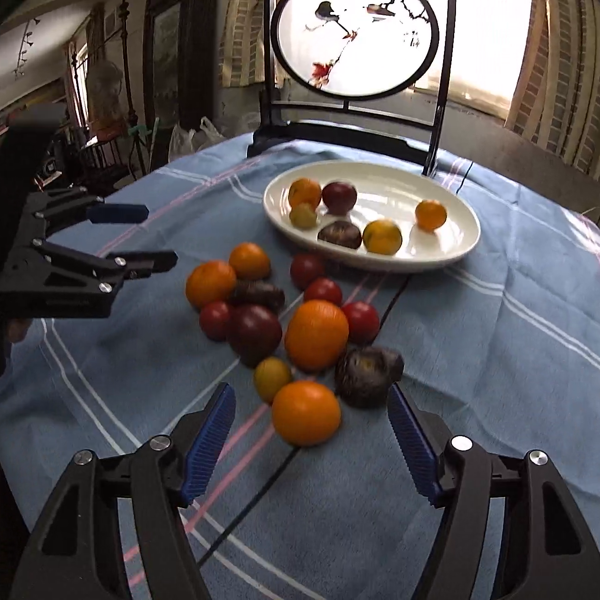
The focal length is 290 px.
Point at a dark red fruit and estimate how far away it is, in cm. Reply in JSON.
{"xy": [306, 267], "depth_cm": 23.4}
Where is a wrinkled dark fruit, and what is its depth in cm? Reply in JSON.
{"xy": [365, 374], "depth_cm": 17.0}
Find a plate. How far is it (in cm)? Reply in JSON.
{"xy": [388, 192], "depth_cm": 36.7}
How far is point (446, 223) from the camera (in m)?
0.31
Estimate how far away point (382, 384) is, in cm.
16.6
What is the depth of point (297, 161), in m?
0.44
